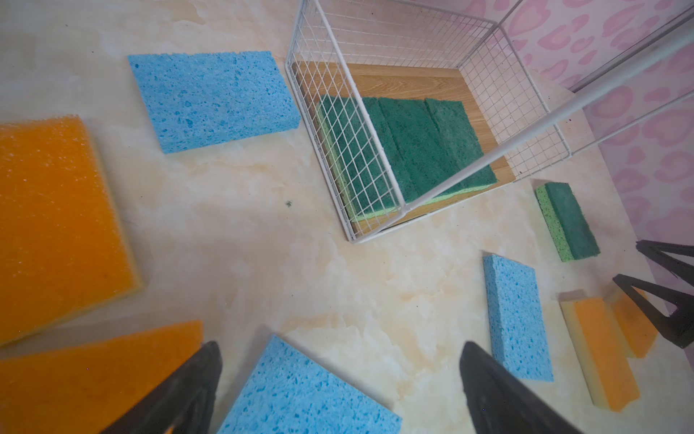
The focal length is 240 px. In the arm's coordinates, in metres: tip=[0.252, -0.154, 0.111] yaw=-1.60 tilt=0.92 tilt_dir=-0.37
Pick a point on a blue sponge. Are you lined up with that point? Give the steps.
Blue sponge: at (215, 98)
Spot straight below the gripper: (283, 341)
Error right in the picture ≈ -0.072 m
Error up in the picture ≈ 0.178 m
Picture right, in the arm's axes = (cos(yaw), sin(yaw)) = (cos(-1.60), sin(-1.60)) = (-0.029, -1.000)
Picture up, in the arm's axes = (-sin(yaw), cos(yaw)) = (1.000, -0.029)
Move = error right * picture right + error up * picture up = -0.072 * (-0.029, -1.000) + 0.178 * (1.000, -0.029) = (0.180, 0.067) m
Goal = tip + move = (0.252, -0.154) + (0.180, 0.067) = (0.432, -0.087) m
Distance to move = sqrt(0.180^2 + 0.067^2) = 0.192 m
Lined up (within 0.02 m)? 0.192 >= 0.02, so no
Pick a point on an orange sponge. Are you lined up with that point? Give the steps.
Orange sponge: at (66, 258)
Spot straight below the gripper: (283, 341)
Error right in the picture ≈ -0.127 m
Error up in the picture ≈ 0.044 m
Picture right, in the arm's axes = (cos(yaw), sin(yaw)) = (cos(-1.60), sin(-1.60)) = (-0.029, -1.000)
Picture up, in the arm's axes = (-sin(yaw), cos(yaw)) = (1.000, -0.029)
Move = error right * picture right + error up * picture up = -0.127 * (-0.029, -1.000) + 0.044 * (1.000, -0.029) = (0.048, 0.126) m
Goal = tip + move = (0.252, -0.154) + (0.048, 0.126) = (0.300, -0.028) m
Distance to move = sqrt(0.048^2 + 0.126^2) = 0.135 m
Lined up (within 0.02 m)? 0.135 >= 0.02, so no
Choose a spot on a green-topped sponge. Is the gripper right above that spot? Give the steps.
Green-topped sponge: at (572, 235)
Spot straight below the gripper: (283, 341)
Error right in the picture ≈ 0.419 m
Error up in the picture ≈ 0.118 m
Picture right, in the arm's axes = (cos(yaw), sin(yaw)) = (cos(-1.60), sin(-1.60)) = (-0.029, -1.000)
Picture up, in the arm's axes = (-sin(yaw), cos(yaw)) = (1.000, -0.029)
Move = error right * picture right + error up * picture up = 0.419 * (-0.029, -1.000) + 0.118 * (1.000, -0.029) = (0.106, -0.422) m
Goal = tip + move = (0.252, -0.154) + (0.106, -0.422) = (0.358, -0.576) m
Distance to move = sqrt(0.106^2 + (-0.422)^2) = 0.435 m
Lined up (within 0.02 m)? 0.435 >= 0.02, so no
